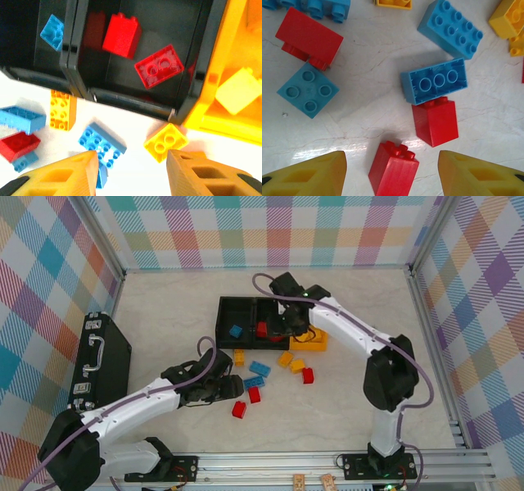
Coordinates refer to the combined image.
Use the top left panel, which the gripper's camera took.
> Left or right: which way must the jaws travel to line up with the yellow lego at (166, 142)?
Right
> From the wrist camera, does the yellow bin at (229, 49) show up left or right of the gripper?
Right
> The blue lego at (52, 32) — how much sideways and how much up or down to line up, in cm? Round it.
Left: 11 centimeters, up: 6 centimeters
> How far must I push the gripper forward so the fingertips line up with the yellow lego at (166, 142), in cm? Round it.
9 centimeters
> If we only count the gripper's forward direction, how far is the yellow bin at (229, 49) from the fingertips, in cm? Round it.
5 centimeters
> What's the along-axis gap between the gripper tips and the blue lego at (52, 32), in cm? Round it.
17 centimeters
